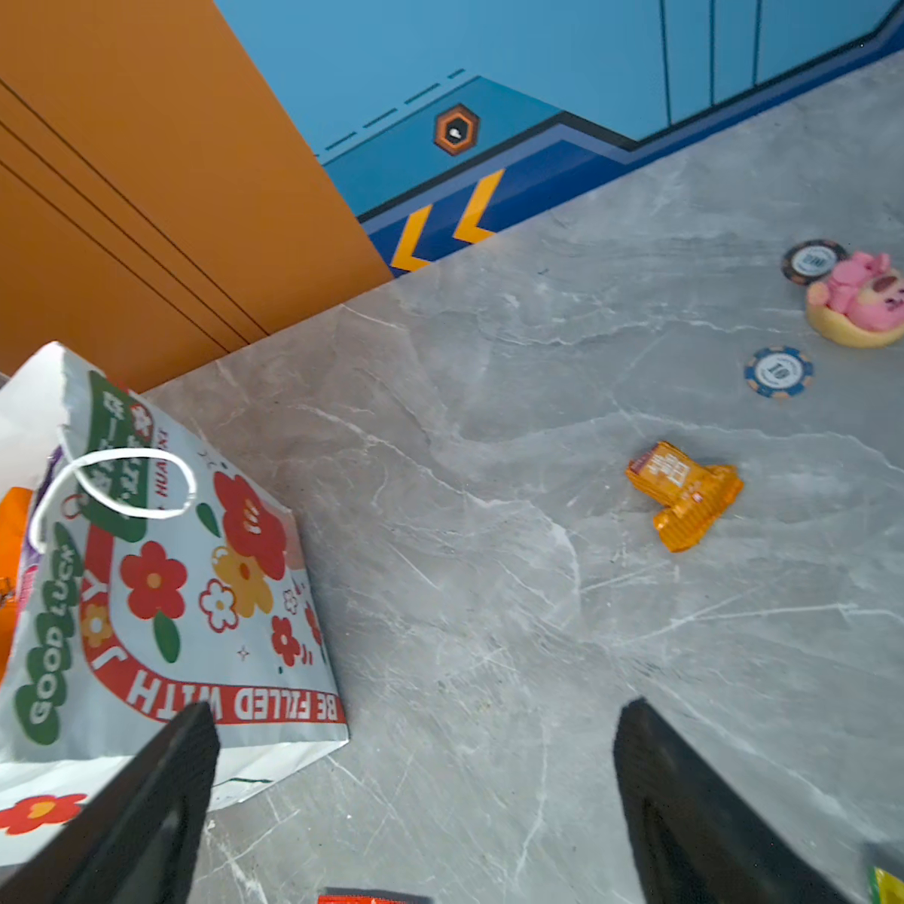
Input: Going by the picture, should the pink toy be shifted left or right to make it less off-centre?
Output: left
Input: To shift a digital zoom from framing the small orange packet at (685, 493) to framing the pink toy, which horizontal direction must the view pan in the image, right or left?
Output: right
Input: Would a small leftward step of the gripper, as seen by the wrist camera, shrink its side-to-side gap to the small orange packet at (685, 493)?
Output: no
